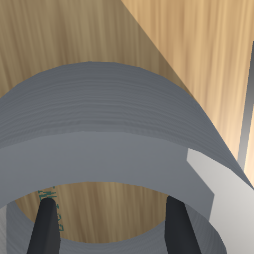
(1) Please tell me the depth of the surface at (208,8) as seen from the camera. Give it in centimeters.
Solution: 10.5cm
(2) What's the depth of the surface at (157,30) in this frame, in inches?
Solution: 4.2in
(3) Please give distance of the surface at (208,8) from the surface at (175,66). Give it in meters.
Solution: 0.021m
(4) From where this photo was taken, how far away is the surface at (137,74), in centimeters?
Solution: 10.5cm
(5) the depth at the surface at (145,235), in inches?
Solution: 6.0in
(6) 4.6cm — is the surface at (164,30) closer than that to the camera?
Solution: No
